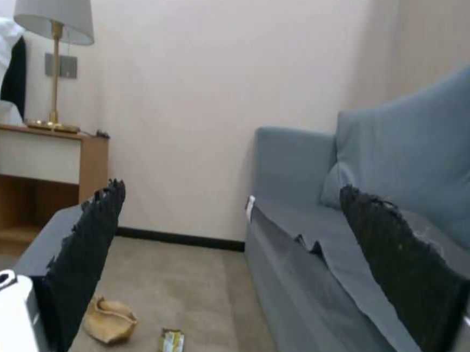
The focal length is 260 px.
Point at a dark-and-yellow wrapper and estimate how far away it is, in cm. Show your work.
Location: (173, 344)
Endpoints: (159, 343), (183, 345)
Span in the image = sqrt((183 - 159)**2 + (345 - 343)**2) = 24 px
Physical span ~ 7.4 cm
Distance from the camera = focal length * physical span / span in the image = 260 * 7.4 / 24 = 80.2 cm
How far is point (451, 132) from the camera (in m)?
0.891
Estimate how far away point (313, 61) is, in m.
1.538
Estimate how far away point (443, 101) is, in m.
0.924
